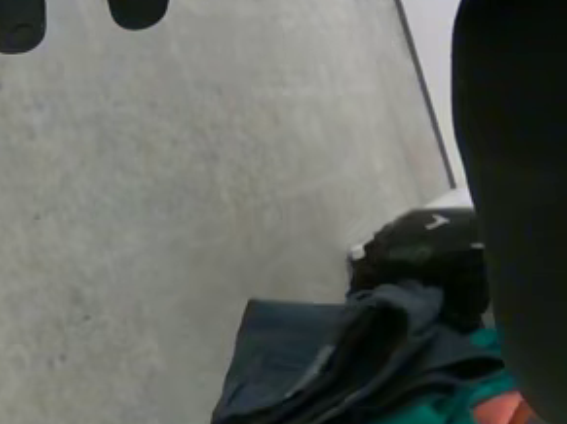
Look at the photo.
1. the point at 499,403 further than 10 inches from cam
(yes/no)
Yes.
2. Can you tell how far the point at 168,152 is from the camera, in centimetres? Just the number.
124.7
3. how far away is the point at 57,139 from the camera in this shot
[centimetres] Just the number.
101.3
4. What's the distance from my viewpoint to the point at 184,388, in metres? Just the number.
1.102
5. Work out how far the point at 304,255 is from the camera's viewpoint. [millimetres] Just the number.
1603
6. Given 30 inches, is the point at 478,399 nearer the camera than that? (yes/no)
Yes.
